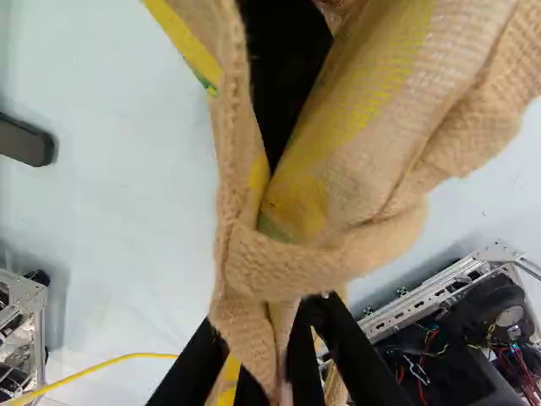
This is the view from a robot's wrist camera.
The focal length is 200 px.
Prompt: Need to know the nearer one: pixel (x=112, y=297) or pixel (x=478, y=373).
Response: pixel (x=478, y=373)

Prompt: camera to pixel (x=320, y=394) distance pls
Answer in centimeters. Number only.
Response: 8.0

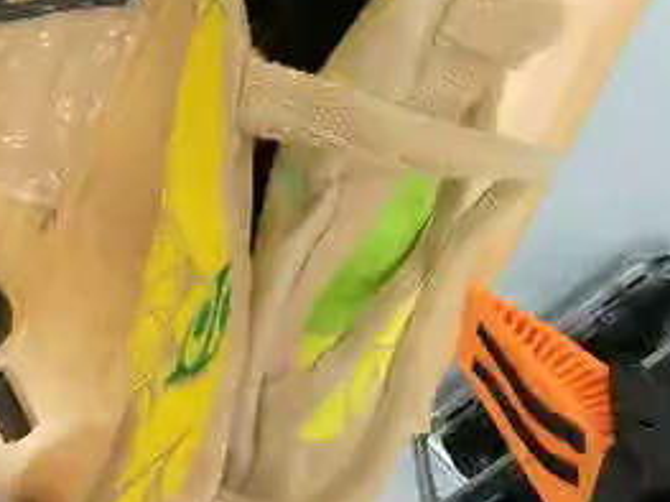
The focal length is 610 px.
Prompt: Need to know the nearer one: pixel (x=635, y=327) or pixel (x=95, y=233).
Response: pixel (x=95, y=233)

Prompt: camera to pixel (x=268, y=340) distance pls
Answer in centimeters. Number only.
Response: 20.4

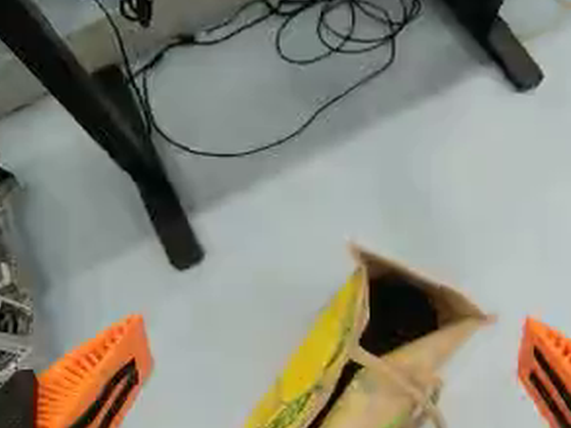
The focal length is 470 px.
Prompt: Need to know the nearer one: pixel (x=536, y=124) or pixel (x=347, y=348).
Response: pixel (x=347, y=348)

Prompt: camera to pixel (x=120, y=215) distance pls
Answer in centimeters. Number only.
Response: 106.9

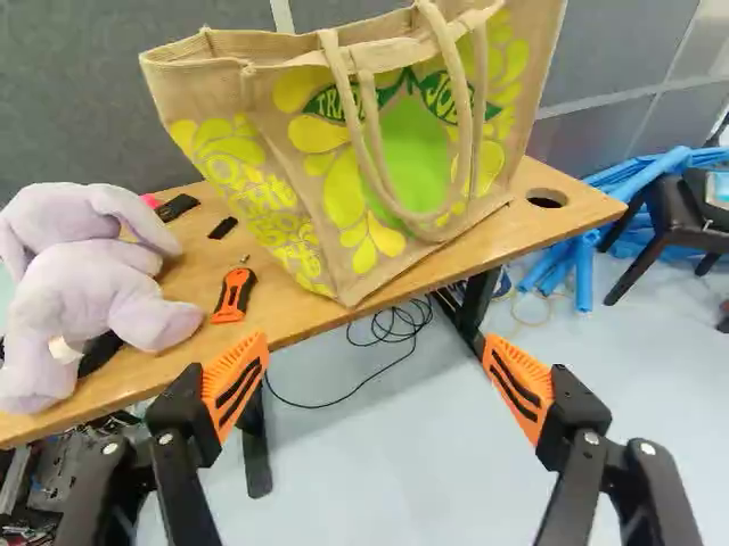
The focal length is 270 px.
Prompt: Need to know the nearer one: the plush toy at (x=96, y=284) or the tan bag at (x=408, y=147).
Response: plush toy

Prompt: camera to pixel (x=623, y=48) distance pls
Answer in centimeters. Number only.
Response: 106.5

